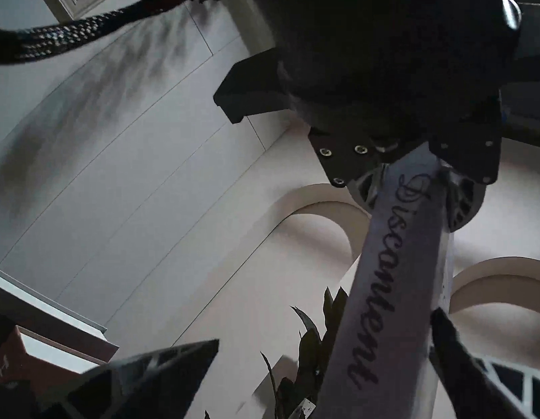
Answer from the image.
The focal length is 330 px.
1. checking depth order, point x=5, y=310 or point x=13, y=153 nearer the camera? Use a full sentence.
Depth-wise, of point x=5, y=310 and point x=13, y=153, the nearer is point x=5, y=310.
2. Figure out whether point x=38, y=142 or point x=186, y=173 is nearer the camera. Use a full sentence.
In the depth comparison of point x=186, y=173 and point x=38, y=142, the closer one is point x=38, y=142.
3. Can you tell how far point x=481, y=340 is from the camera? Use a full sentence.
In this image, the depth of point x=481, y=340 is roughly 1.36 meters.
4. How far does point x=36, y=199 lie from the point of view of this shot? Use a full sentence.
Seen from the camera, point x=36, y=199 lies at a depth of 1.74 meters.
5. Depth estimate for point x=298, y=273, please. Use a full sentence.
Point x=298, y=273 appears at a camera distance of 2.06 meters.
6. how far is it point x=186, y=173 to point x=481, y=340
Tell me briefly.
Straight-line distance, point x=186, y=173 to point x=481, y=340: 2.03 meters.
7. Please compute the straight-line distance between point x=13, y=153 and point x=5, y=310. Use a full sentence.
The distance separating point x=13, y=153 and point x=5, y=310 is roughly 1.75 meters.
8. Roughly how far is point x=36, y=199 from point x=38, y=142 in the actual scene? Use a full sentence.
Point x=36, y=199 and point x=38, y=142 sit about 0.30 meters from each other.
